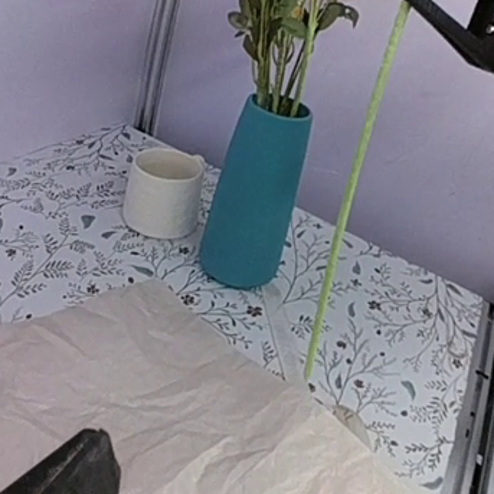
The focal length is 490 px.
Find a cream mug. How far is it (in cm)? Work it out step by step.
Pixel: (157, 190)
Opposite edges: (126, 187), (199, 200)
Size in the image = sqrt((199 - 126)^2 + (200 - 187)^2) = 74 px
True size ≈ 9.3 cm
Depth = focal length * true size / size in the image = 490 * 9.3 / 74 = 61.6 cm
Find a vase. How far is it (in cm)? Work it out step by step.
Pixel: (248, 223)
Opposite edges: (217, 183), (294, 202)
Size in the image = sqrt((294 - 217)^2 + (202 - 183)^2) = 79 px
True size ≈ 8.6 cm
Depth = focal length * true size / size in the image = 490 * 8.6 / 79 = 53.3 cm
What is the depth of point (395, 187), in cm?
77.3
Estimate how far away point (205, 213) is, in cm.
67.7
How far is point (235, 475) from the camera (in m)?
0.34
